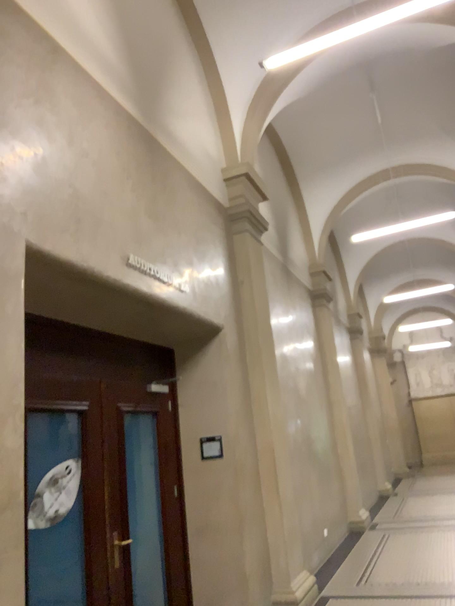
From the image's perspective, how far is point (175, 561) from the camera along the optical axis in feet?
14.1

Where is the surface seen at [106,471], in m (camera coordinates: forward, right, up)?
(3.74, -0.89, -1.24)

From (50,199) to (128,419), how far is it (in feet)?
6.38

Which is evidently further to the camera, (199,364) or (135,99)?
(199,364)

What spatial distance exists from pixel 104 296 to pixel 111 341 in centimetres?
77

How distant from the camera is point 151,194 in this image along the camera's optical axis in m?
4.18

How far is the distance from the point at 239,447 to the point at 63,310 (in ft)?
7.38

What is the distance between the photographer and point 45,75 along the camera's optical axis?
3.10 meters

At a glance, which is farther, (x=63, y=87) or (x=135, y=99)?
(x=135, y=99)

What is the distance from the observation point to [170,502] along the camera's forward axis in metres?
4.40

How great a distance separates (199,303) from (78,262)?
1761mm

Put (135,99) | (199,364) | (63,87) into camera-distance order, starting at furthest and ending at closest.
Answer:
(199,364) → (135,99) → (63,87)

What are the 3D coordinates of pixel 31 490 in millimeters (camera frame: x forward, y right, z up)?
(3049, -1178, -1126)

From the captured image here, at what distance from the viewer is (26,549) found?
2.89 m

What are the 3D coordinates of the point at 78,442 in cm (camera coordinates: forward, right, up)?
(352, -103, -97)

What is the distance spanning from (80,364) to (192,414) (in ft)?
4.80

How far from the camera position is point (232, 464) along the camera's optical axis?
187 inches

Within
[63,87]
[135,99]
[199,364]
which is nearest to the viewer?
[63,87]

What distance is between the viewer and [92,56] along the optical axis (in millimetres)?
3684

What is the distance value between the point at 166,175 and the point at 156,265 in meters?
1.01

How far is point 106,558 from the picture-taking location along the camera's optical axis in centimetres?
358

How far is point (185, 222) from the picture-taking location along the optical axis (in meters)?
4.80
